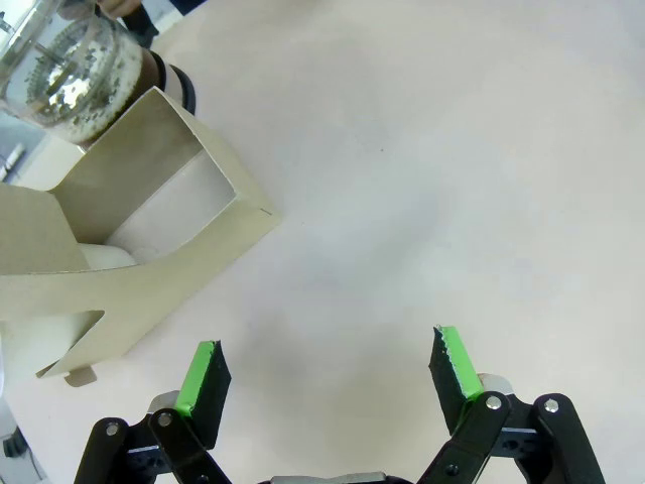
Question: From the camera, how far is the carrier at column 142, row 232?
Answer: 26.3 cm

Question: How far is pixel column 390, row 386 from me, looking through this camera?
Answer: 23.0 cm

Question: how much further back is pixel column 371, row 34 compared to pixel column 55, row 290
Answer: 12.3 cm

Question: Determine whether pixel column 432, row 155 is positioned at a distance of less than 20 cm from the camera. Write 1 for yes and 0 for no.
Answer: 0

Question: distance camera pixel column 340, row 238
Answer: 24.2 cm

